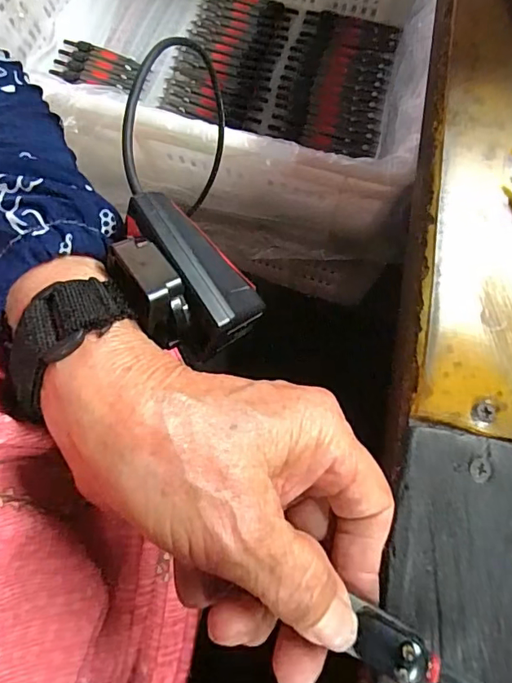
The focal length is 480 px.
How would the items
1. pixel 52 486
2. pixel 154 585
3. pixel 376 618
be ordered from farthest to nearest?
pixel 154 585 → pixel 52 486 → pixel 376 618

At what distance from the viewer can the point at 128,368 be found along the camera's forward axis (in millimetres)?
159

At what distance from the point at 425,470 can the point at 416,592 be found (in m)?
0.037

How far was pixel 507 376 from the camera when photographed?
0.671 ft

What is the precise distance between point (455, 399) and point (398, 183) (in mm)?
195

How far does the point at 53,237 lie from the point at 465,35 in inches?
9.17

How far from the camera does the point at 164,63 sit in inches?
21.26

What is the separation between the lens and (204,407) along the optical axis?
6.25 inches

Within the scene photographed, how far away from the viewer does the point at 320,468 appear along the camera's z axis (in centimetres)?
17.5

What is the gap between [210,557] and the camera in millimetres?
156

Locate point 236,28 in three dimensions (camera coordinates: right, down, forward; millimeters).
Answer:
(-26, -420, 547)

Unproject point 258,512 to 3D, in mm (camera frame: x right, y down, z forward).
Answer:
(1, 44, 159)

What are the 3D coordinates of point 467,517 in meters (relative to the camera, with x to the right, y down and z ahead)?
(0.075, 0.056, 0.193)

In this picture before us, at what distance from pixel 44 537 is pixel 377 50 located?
1.967ft

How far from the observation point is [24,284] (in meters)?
0.177

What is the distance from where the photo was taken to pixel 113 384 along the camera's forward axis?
15.6 cm

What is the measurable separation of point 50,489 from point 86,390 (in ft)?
0.256

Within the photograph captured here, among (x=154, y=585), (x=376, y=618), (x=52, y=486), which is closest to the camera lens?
(x=376, y=618)

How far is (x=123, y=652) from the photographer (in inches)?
9.75

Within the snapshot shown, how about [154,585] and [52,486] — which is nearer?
[52,486]

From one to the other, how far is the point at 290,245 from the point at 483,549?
304 mm
